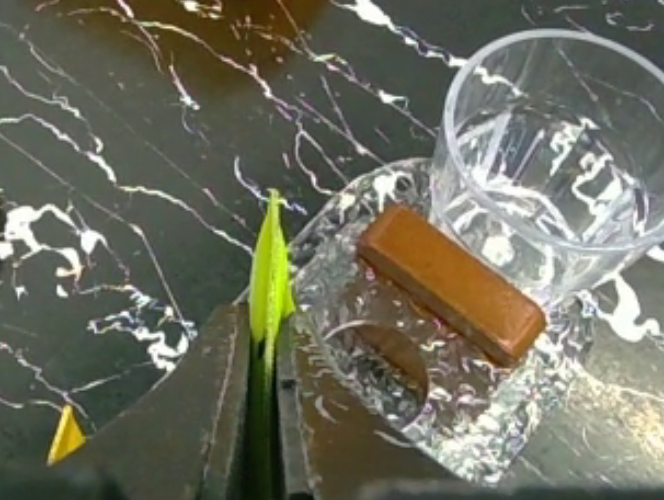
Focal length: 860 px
As for point [40, 437] and point [112, 115], the farther away is point [112, 115].
Of point [509, 220] and point [345, 49], the lower depth value goes to point [509, 220].
Seen from the camera, of point [237, 20] and point [456, 95] the further one is point [237, 20].
Measured from the camera, point [656, 27] is forty-two centimetres away.
distance from point [112, 115] to point [237, 20] is roughly eight centimetres
